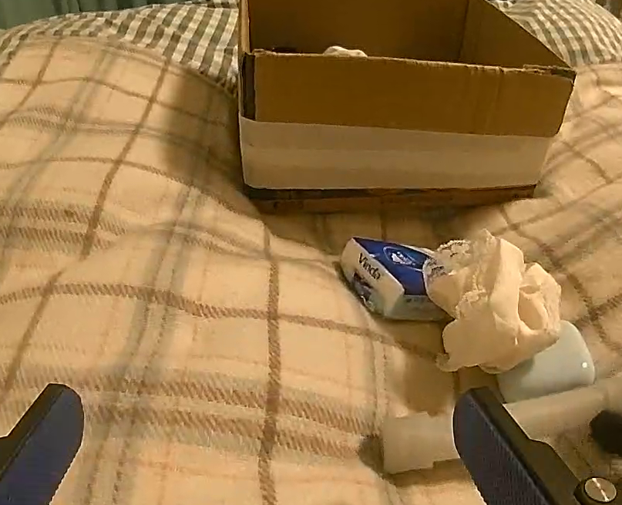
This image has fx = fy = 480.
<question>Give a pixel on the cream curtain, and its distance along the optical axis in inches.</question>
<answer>can't see any cream curtain</answer>
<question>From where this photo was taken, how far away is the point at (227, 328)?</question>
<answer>7.1 in</answer>
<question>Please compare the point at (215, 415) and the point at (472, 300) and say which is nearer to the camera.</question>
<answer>the point at (215, 415)</answer>
